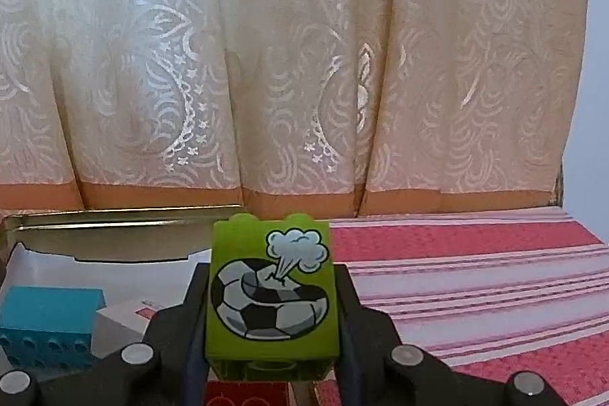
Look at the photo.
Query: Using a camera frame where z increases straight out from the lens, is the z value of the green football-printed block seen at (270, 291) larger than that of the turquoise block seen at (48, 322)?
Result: no
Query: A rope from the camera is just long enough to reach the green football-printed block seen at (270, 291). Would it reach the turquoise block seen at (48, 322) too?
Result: no
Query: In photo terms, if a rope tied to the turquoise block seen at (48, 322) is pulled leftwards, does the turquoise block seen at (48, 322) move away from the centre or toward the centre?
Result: away from the centre
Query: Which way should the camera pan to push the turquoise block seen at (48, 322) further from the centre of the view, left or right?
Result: right
